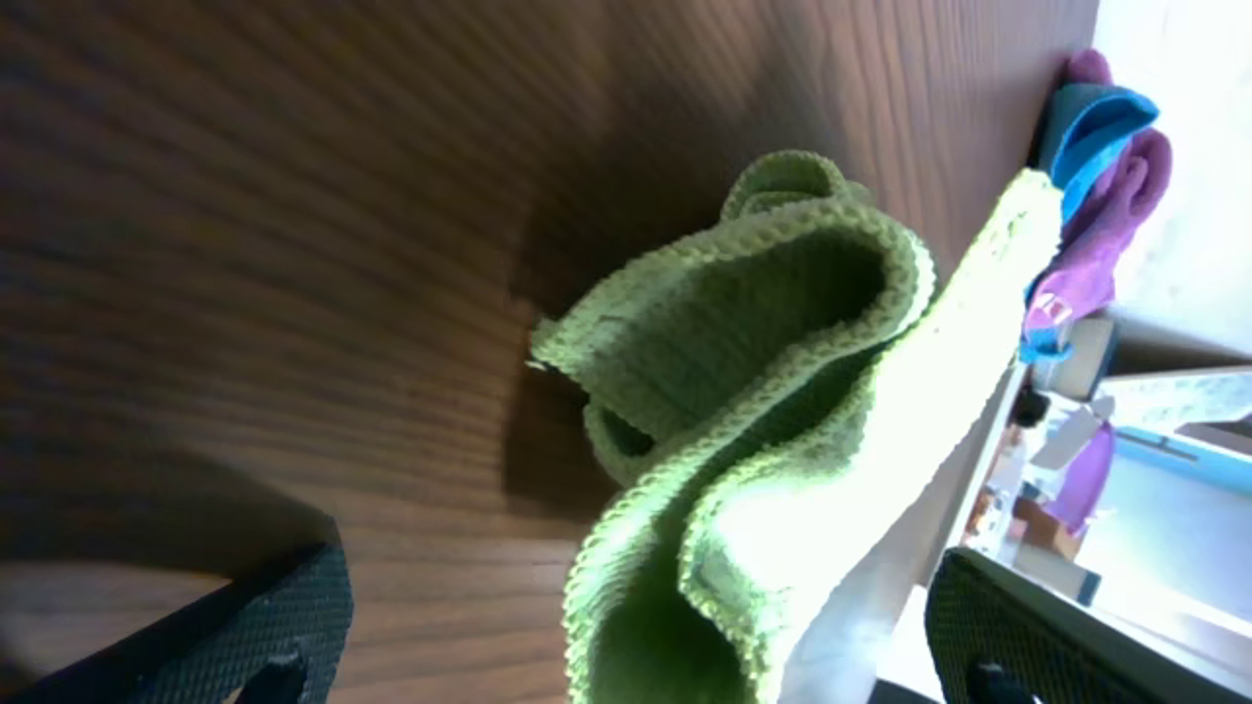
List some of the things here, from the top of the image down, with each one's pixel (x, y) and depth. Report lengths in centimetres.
1. blue cloth: [1088, 128]; 47.0 cm
2. purple cloth: [1078, 282]; 54.9 cm
3. green cloth: [771, 386]; 9.2 cm
4. purple cloth: [1084, 482]; 154.0 cm

